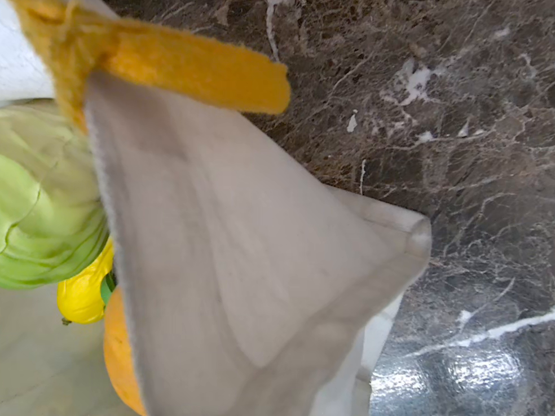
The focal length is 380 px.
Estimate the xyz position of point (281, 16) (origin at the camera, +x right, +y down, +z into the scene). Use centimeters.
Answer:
(0.2, -13.4, 28.1)

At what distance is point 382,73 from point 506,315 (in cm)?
16.8

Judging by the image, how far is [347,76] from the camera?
0.271m

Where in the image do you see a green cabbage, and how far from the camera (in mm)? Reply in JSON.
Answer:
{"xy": [16, 204], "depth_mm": 165}

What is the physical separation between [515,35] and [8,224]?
0.304 meters

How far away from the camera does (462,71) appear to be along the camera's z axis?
0.254 metres

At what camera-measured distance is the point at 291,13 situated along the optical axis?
0.280 m

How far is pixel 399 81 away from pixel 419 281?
0.418 ft

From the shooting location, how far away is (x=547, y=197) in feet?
0.801

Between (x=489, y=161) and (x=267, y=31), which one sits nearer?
(x=489, y=161)

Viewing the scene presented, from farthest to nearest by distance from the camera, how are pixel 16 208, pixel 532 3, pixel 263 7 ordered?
pixel 263 7 → pixel 532 3 → pixel 16 208

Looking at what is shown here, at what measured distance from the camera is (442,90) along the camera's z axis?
0.842 feet

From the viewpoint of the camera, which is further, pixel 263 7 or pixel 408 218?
pixel 263 7

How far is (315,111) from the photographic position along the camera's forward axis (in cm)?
27.7

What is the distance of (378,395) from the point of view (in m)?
0.271

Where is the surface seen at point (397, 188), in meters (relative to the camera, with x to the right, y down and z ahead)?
(0.081, -0.013, 0.265)

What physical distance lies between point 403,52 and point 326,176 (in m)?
0.093

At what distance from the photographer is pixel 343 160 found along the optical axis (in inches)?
10.75
